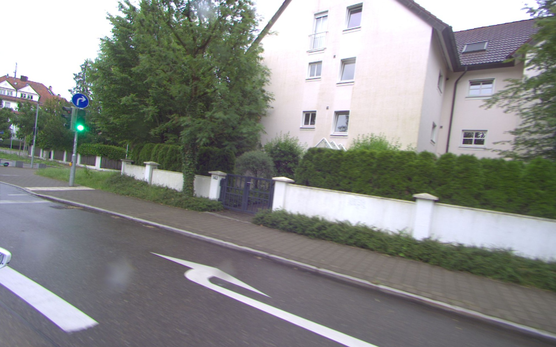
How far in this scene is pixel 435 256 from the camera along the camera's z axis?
5953mm

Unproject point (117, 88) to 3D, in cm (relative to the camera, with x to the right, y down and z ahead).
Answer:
(-734, -404, 1298)

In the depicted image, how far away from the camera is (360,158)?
26.4 feet

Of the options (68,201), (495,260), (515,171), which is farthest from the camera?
(68,201)

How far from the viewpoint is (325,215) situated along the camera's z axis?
317 inches

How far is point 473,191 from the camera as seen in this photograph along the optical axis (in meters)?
6.57

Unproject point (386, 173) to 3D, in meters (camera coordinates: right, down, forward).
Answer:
(2.84, -0.19, 7.59)

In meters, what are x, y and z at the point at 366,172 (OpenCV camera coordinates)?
(2.40, -0.23, 7.87)

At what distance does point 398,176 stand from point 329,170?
1867 millimetres

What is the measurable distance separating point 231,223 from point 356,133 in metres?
8.98

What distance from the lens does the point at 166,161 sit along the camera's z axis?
12070 millimetres

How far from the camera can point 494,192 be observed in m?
6.54

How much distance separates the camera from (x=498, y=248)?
20.0 feet

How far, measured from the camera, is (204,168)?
35.6 ft

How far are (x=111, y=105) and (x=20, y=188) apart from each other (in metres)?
4.81

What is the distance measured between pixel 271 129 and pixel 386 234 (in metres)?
11.7

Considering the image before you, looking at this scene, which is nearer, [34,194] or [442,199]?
[442,199]

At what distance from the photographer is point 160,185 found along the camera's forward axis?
38.8ft

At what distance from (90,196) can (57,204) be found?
164 cm

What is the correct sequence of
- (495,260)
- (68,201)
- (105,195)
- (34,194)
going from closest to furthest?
(495,260), (68,201), (34,194), (105,195)

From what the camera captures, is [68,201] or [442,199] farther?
[68,201]

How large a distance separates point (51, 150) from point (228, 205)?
124ft

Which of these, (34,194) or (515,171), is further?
(34,194)
